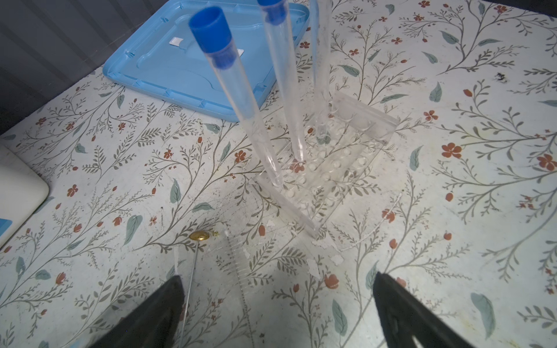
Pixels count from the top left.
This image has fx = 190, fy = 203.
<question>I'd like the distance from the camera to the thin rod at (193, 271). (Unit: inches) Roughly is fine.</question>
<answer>~8in</answer>
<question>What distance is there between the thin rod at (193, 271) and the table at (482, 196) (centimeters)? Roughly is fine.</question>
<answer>~29cm</answer>
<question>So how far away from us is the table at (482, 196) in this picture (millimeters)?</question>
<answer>~184mm</answer>
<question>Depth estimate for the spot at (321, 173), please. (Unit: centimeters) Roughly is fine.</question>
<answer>~22cm</answer>
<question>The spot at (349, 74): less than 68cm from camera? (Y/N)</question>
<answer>Y</answer>
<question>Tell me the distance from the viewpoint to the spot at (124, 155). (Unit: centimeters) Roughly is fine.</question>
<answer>~28cm</answer>
